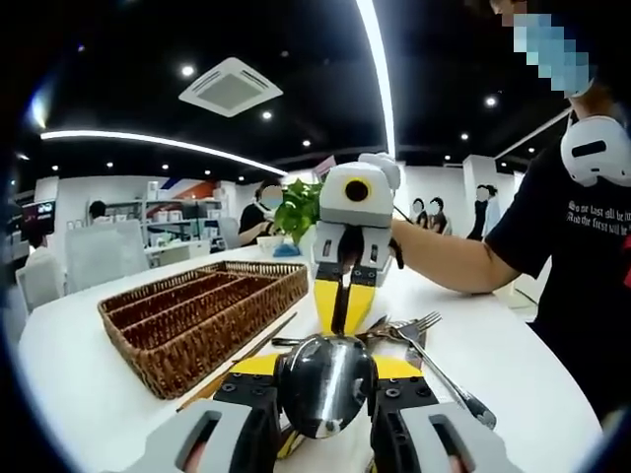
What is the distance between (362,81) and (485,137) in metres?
2.819

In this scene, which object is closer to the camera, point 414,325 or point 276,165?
point 414,325

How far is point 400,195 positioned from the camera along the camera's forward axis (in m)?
4.654

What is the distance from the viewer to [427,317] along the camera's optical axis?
9.78 inches

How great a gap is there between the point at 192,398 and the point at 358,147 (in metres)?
4.810

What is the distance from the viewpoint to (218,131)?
2.735m

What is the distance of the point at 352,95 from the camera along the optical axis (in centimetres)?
223.2

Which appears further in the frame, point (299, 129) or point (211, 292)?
point (299, 129)

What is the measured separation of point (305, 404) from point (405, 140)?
4.581m

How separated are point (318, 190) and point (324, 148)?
405.6 centimetres

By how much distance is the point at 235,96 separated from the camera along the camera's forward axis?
5.589 ft

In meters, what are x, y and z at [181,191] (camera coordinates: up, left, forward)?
(1.564, 3.537, 4.013)

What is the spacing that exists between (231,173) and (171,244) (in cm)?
326.9

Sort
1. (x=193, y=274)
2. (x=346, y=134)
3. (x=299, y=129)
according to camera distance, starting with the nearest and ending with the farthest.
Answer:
1. (x=193, y=274)
2. (x=299, y=129)
3. (x=346, y=134)

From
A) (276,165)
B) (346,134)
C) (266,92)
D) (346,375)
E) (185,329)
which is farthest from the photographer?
(276,165)

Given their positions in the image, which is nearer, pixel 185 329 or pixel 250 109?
pixel 185 329

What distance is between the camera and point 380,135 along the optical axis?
3526mm

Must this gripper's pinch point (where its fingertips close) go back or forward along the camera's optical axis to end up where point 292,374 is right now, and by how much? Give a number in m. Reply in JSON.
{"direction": "back", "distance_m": 0.042}

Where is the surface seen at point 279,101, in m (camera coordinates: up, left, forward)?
(2.155, 0.661, 2.281)

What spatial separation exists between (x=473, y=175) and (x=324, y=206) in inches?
186.25

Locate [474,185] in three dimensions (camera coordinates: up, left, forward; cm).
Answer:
(147.0, -311.4, 338.5)

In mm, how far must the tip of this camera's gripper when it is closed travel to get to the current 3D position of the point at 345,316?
30

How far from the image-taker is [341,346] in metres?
0.102

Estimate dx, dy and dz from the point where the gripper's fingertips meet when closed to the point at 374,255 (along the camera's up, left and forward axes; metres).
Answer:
(0.050, -0.048, 0.070)

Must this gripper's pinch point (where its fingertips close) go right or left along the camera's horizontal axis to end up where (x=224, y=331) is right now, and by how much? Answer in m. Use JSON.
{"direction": "left", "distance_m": 0.105}

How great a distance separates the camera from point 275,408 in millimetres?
63

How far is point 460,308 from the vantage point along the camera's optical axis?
0.274 meters
